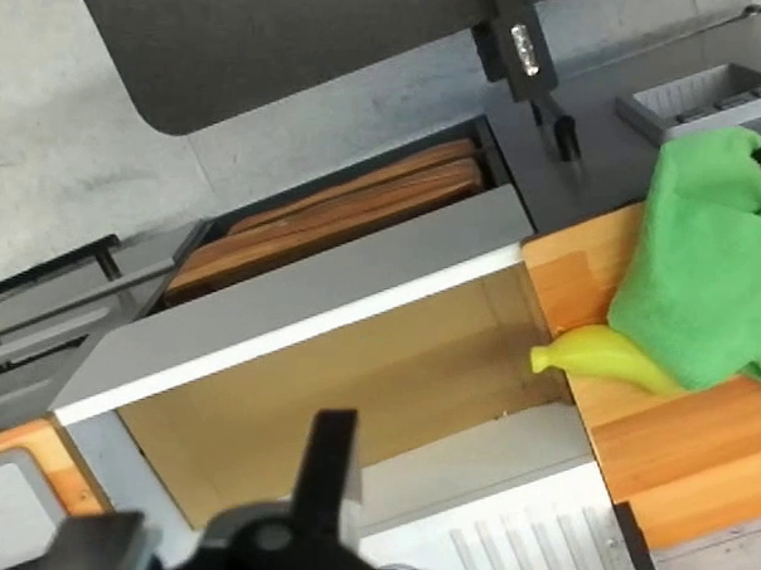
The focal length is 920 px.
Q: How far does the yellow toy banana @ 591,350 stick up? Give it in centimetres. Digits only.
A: 2.7
